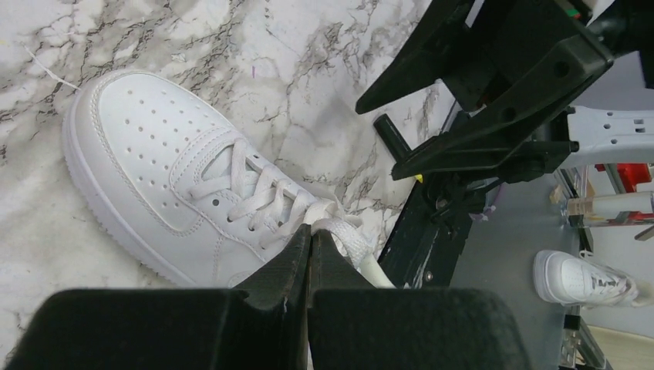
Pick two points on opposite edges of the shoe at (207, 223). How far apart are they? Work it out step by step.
Actual span ≈ 10.3 cm
Endpoints: (166, 278), (260, 155)
Span in pixels = √((260 − 166)² + (278 − 155)²) = 155 px
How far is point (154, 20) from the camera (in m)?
0.258
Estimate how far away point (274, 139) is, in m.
0.312
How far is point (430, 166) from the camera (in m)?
0.229
